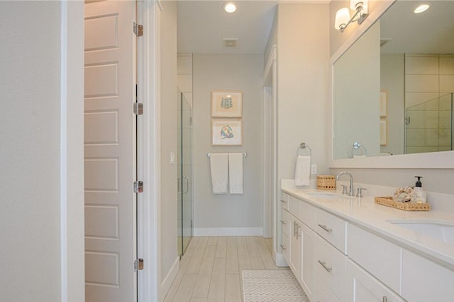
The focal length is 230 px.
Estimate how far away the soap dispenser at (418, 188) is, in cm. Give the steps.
Edges: (419, 176), (418, 203)
Real span ≈ 14.2 cm
Span in pixels = sqrt((419 - 418)^2 + (203 - 176)^2) = 27 px
Depth = focal length * real span / span in pixels = 230 * 14.2 / 27 = 121.0 cm
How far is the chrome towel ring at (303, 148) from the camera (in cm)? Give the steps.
Edges: (297, 149), (311, 149)
Real span ≈ 15.0 cm
Span in pixels = 311 - 297 = 14 px
Depth = focal length * real span / span in pixels = 230 * 15.0 / 14 = 246.4 cm
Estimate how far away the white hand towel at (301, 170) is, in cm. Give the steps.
Edges: (303, 155), (301, 186)
Real span ≈ 30.9 cm
Span in pixels = sqrt((303 - 301)^2 + (186 - 155)^2) = 31 px
Depth = focal length * real span / span in pixels = 230 * 30.9 / 31 = 229.3 cm
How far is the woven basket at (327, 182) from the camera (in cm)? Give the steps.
Edges: (316, 182), (336, 182)
Real span ≈ 19.3 cm
Span in pixels = 336 - 316 = 20 px
Depth = focal length * real span / span in pixels = 230 * 19.3 / 20 = 221.9 cm
